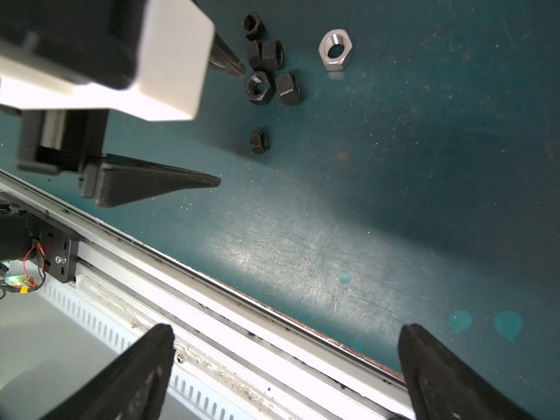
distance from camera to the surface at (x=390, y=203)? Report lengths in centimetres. ~18.6 centimeters.
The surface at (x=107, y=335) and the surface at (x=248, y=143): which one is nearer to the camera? The surface at (x=248, y=143).
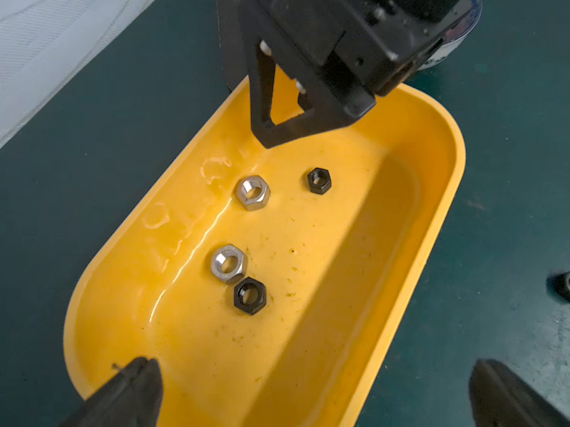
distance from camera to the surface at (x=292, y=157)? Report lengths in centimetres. ~28.1 centimeters.
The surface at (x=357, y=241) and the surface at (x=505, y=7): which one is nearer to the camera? The surface at (x=357, y=241).
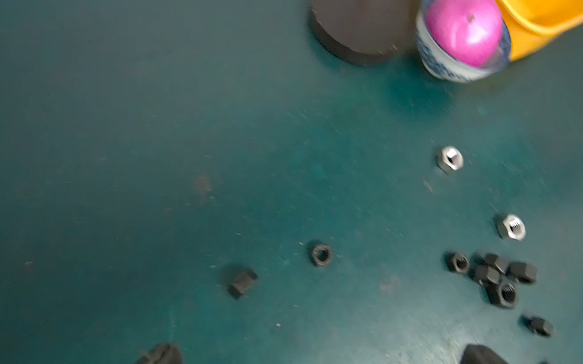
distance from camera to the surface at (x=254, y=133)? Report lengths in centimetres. ~29.4 centimeters.
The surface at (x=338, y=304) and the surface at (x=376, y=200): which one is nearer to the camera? The surface at (x=338, y=304).
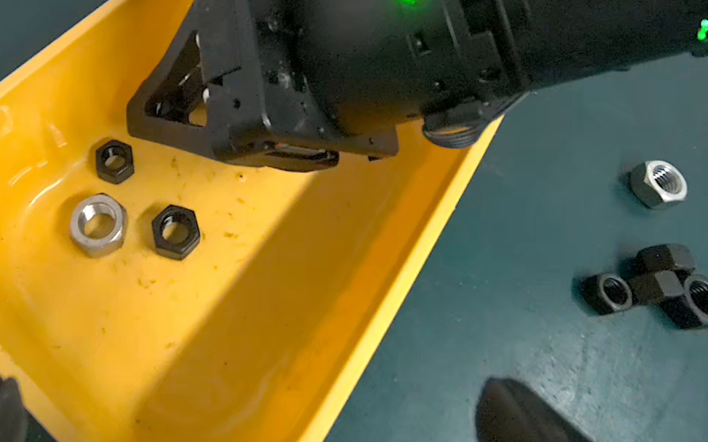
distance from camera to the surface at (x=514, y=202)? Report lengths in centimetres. ~30.0 centimeters.
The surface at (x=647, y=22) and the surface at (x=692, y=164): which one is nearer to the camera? The surface at (x=647, y=22).
